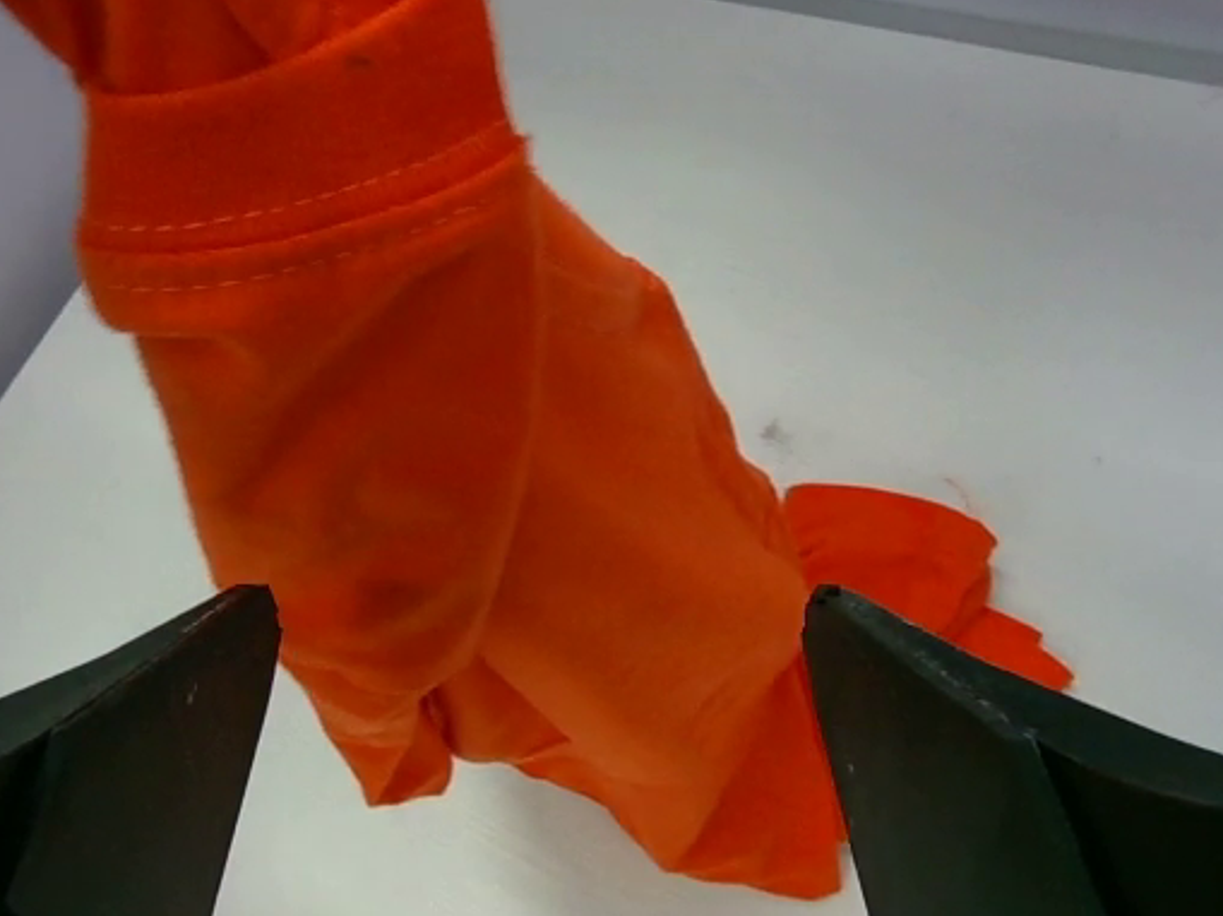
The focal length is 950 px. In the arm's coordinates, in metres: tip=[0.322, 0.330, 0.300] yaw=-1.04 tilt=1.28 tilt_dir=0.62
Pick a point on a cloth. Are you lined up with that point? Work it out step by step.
Cloth: pixel (450, 424)
Going straight down, the gripper lands at: (661, 725)
Error right in the picture ~ -0.006 m
Error up in the picture ~ 0.021 m
Picture right, in the arm's axes = (cos(yaw), sin(yaw)) = (cos(-1.04), sin(-1.04)) = (0.506, -0.862)
Picture up, in the arm's axes = (-sin(yaw), cos(yaw)) = (0.862, 0.506)
Move = error right * picture right + error up * picture up = -0.006 * (0.506, -0.862) + 0.021 * (0.862, 0.506) = (0.015, 0.016) m
New position = tip + move = (0.322, 0.330) + (0.015, 0.016) = (0.337, 0.346) m
Length of the move = sqrt(0.015**2 + 0.016**2) = 0.022 m
Lined up (within 0.02 m)? 0.022 >= 0.02, so no
